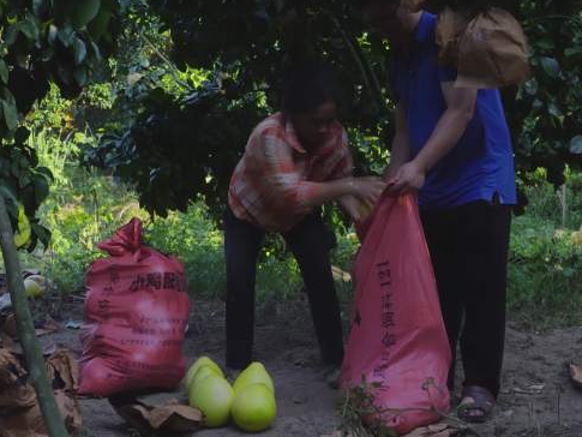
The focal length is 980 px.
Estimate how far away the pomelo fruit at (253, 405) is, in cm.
328.3
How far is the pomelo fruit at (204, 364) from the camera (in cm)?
365.0
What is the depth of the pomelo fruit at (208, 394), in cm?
335.6
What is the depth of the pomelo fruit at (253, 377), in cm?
345.7
